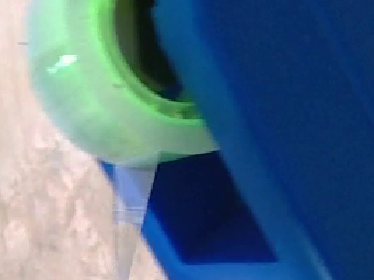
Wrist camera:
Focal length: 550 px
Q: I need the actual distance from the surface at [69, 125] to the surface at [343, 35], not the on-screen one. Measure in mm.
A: They're about 52 millimeters apart.
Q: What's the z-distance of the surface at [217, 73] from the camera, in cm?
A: The depth is 9.1 centimeters.
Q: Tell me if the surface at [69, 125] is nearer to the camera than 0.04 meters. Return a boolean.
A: False
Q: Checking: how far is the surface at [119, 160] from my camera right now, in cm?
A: 10.6 centimeters or so.
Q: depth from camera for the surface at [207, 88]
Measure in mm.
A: 94 millimeters, roughly.
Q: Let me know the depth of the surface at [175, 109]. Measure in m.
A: Close to 0.098 meters.
